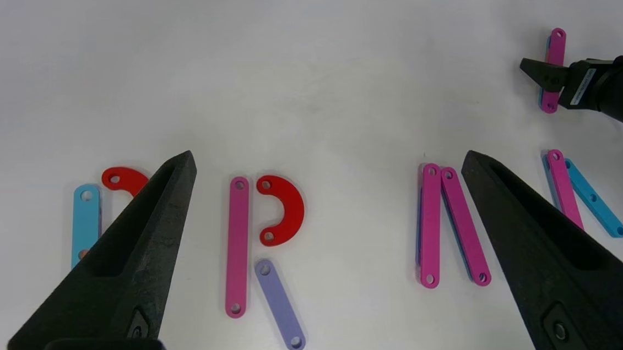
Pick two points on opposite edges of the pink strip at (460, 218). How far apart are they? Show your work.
True size ≈ 12.9 cm
Edges: (444, 168), (484, 286)
Size in the image = √((484 − 444)² + (286 − 168)²) = 125 px
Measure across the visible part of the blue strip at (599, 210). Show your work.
True size ≈ 10.2 cm
Edges: (567, 170), (622, 237)
Size in the image = √((622 − 567)² + (237 − 170)²) = 87 px
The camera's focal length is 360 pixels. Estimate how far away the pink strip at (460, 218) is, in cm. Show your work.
Distance from the camera = focal length × true size ÷ size in the image = 360 × 12.9 ÷ 125 = 37.2 cm
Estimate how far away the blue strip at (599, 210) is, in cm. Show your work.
Distance from the camera = focal length × true size ÷ size in the image = 360 × 10.2 ÷ 87 = 42.2 cm
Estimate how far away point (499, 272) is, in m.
0.384
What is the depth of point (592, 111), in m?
0.465
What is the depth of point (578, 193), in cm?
42.7
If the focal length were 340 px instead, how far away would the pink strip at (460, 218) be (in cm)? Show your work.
Distance from the camera = focal length × true size ÷ size in the image = 340 × 12.9 ÷ 125 = 35.1 cm
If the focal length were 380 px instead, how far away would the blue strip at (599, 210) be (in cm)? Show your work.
Distance from the camera = focal length × true size ÷ size in the image = 380 × 10.2 ÷ 87 = 44.6 cm
